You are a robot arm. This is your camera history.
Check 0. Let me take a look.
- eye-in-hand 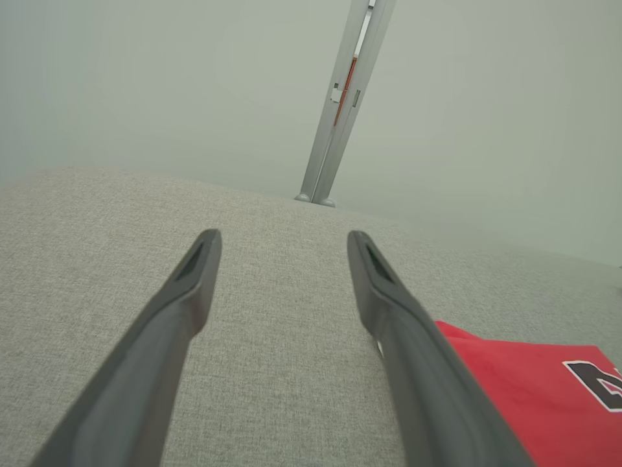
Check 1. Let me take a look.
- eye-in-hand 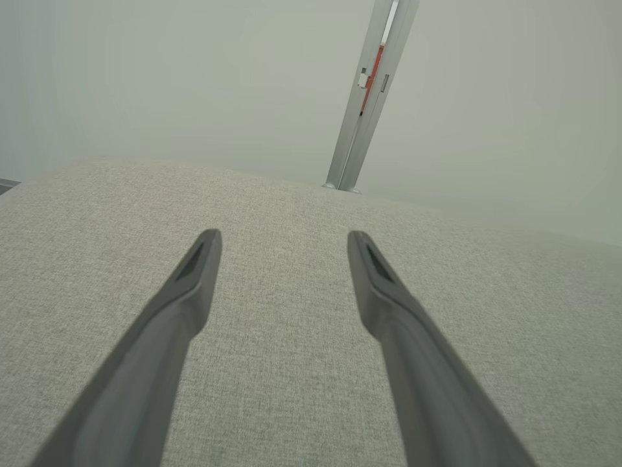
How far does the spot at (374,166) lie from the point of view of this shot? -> 0.761m
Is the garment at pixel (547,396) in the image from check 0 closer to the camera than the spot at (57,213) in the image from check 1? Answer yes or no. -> yes
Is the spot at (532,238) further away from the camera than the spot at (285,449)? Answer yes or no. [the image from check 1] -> yes
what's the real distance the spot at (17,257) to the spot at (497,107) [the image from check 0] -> 0.863m
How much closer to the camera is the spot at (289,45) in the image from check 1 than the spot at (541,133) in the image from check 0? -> 0.143m
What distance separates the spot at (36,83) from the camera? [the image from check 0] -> 0.592m
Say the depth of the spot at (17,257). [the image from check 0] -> 0.236m
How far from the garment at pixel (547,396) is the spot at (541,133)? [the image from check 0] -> 0.720m
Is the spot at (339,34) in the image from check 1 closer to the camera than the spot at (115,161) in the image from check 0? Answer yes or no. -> yes
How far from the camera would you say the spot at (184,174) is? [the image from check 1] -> 0.402m
